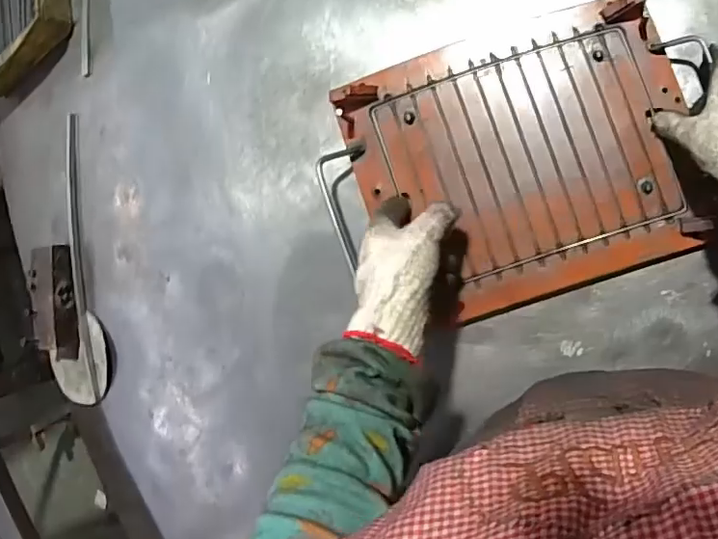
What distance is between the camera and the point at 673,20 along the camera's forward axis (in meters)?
0.472

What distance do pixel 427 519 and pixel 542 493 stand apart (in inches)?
2.03

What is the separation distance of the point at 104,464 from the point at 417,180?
0.529 meters

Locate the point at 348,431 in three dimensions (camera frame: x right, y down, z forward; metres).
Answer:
(-0.008, 0.101, 0.368)

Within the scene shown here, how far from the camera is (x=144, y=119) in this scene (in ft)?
2.127

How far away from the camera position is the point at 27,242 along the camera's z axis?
0.733 m

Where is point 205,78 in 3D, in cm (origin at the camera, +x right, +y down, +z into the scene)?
(-17.6, -21.2, 62.1)

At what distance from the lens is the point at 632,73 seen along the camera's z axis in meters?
0.477

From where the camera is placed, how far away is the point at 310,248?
57.7 cm

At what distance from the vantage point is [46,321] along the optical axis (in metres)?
0.651

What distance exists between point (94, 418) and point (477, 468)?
1.959ft

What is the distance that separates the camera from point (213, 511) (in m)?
0.640

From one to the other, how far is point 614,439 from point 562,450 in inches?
1.03

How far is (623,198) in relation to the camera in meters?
0.486

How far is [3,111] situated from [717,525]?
3.154 ft

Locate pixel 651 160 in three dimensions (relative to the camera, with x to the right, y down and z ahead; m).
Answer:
(0.251, -0.104, 0.474)

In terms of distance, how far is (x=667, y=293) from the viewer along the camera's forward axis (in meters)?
0.487

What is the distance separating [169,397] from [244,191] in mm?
245
